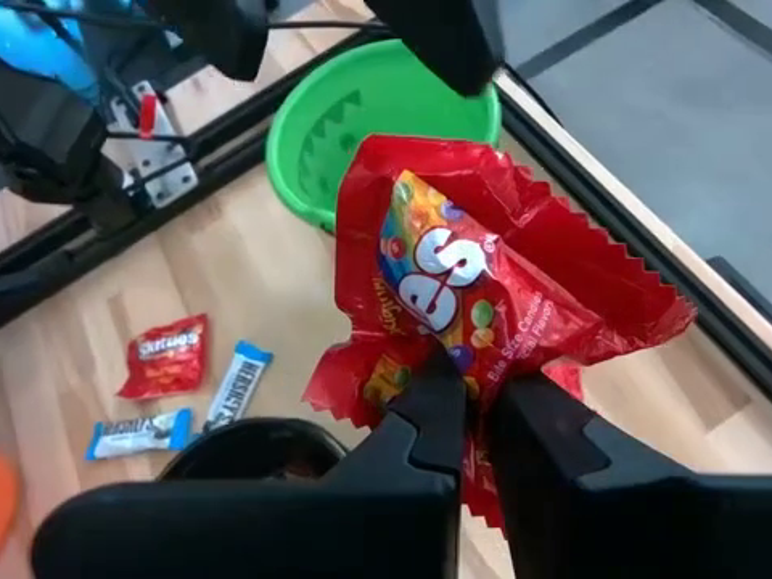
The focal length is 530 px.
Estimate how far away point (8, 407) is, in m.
0.49
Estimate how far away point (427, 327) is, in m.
0.10
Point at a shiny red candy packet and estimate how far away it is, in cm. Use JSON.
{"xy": [481, 271], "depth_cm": 9.2}
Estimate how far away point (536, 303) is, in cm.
9.2
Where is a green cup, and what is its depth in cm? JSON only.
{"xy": [370, 94], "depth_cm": 42.5}
